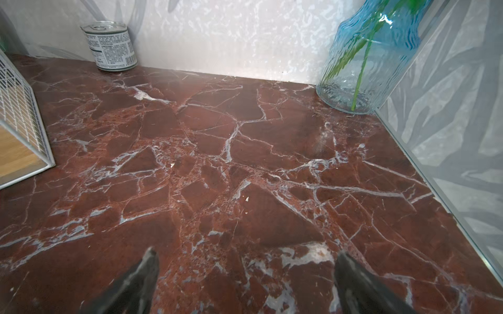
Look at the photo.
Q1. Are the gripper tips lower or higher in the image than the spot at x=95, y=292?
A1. higher

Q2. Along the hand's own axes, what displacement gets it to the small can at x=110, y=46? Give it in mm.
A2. left 248 / up 115 / forward 308

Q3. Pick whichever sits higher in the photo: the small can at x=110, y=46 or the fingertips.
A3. the small can at x=110, y=46

